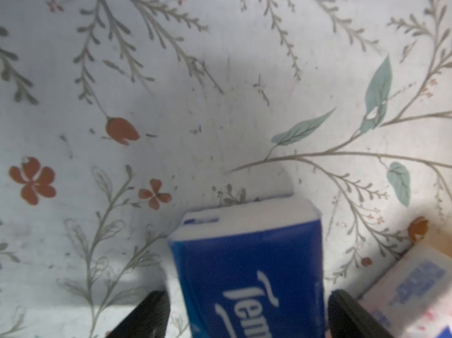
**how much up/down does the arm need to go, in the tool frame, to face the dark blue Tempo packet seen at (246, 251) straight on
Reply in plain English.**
0.040 m up in the tool frame.

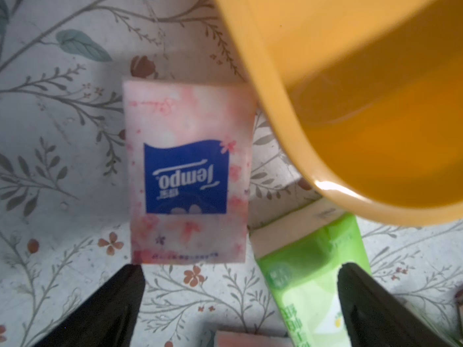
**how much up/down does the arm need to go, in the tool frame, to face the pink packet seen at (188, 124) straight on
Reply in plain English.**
0.058 m up in the tool frame.

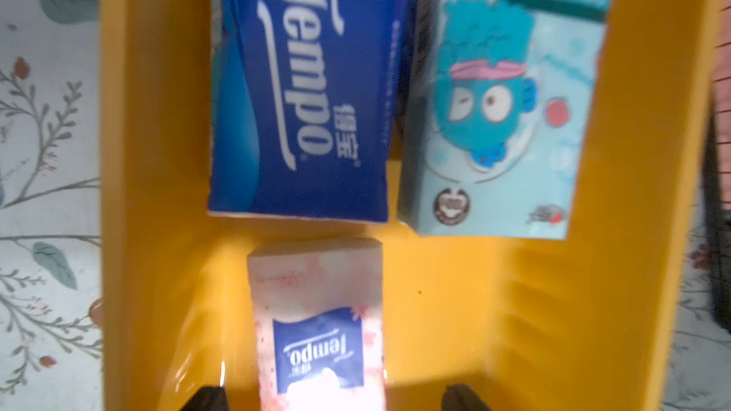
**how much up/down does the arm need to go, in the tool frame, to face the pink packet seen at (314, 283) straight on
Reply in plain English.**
0.013 m up in the tool frame.

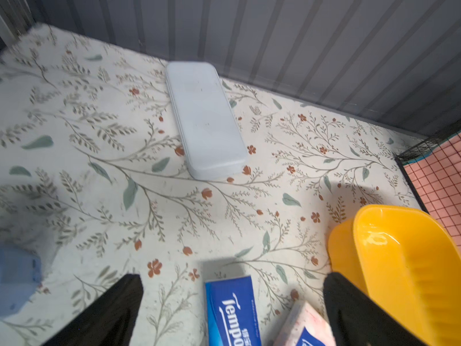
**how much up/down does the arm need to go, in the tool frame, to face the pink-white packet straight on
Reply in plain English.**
0.138 m down in the tool frame.

